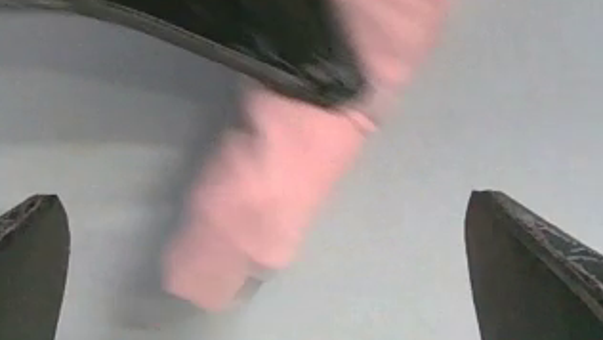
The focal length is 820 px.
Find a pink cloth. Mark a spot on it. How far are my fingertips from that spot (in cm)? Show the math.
Where the fingertips would meet: at (264, 215), depth ≈ 14.9 cm
Pink cloth: at (281, 161), depth ≈ 23.4 cm
Forward = object depth - fingertip depth = 23.4 - 14.9 = 8.5 cm
Right of the fingertips ≈ 0.4 cm
Down from the fingertips ≈ -0.4 cm
Total distance = √(forward² + right² + down²) = √(8.5² + 0.4² + (-0.4)²) = 8.5 cm
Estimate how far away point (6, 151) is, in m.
0.302
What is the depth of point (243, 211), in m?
0.231
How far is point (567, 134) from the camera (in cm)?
24.1
